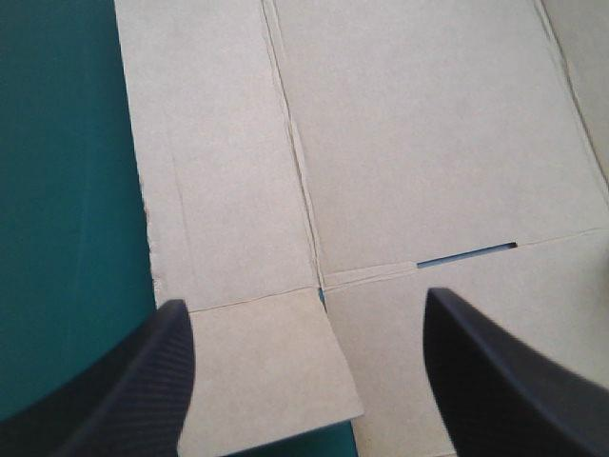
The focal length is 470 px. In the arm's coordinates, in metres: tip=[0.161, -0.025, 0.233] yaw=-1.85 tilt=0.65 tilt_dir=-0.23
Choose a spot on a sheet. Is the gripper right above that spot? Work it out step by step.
Sheet: at (428, 142)
Going straight down, the gripper lands at: (316, 336)
Error right in the picture ≈ 0.078 m
Error up in the picture ≈ 0.121 m
Picture right, in the arm's axes = (cos(yaw), sin(yaw)) = (cos(-1.85), sin(-1.85)) = (-0.276, -0.961)
Picture up, in the arm's axes = (-sin(yaw), cos(yaw)) = (0.961, -0.276)
Move = error right × picture right + error up × picture up = 0.078 × (-0.276, -0.961) + 0.121 × (0.961, -0.276) = (0.095, -0.108) m
Goal = tip + move = (0.161, -0.025) + (0.095, -0.108) = (0.256, -0.133) m
Distance to move = √(0.095² + (-0.108)²) = 0.144 m
Lined up (within 0.02 m)? 0.144 ≥ 0.02, so no
